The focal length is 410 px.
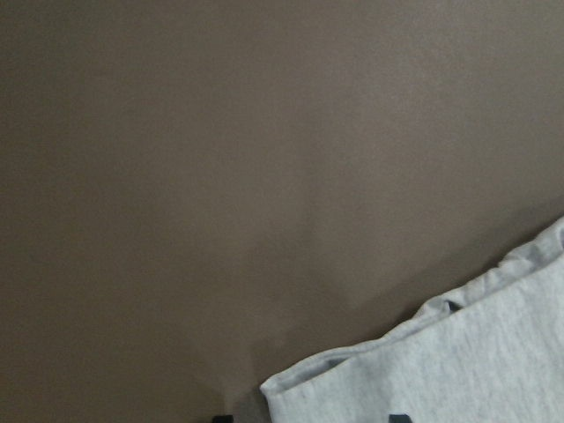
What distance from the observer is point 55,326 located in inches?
5.52

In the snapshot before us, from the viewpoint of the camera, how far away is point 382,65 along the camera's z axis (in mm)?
177

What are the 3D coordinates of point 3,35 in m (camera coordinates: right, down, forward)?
(-0.097, -0.062, 0.141)

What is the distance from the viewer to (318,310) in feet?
0.537

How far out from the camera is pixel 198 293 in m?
0.153

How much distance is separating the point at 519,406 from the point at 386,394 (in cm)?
5.6

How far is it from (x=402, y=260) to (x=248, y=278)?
0.218ft

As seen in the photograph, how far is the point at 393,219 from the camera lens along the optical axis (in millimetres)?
174

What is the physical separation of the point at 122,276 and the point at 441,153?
14.1cm

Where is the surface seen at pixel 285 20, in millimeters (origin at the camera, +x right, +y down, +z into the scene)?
(1, -79, 167)

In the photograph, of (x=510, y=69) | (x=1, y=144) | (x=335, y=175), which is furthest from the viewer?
(x=510, y=69)

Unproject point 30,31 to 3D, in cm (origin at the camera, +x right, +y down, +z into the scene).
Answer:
(-8.9, -6.4, 14.3)

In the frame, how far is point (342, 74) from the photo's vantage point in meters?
0.172

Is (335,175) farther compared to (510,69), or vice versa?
(510,69)

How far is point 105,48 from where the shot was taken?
149 millimetres

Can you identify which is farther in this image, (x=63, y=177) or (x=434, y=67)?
(x=434, y=67)

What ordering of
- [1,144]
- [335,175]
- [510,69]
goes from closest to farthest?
[1,144]
[335,175]
[510,69]

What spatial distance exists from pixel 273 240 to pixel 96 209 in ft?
0.215

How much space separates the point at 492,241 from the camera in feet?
0.612

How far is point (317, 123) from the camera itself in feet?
0.551

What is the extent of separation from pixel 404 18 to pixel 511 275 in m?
0.120

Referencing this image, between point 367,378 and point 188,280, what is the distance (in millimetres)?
76

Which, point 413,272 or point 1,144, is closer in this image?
point 1,144
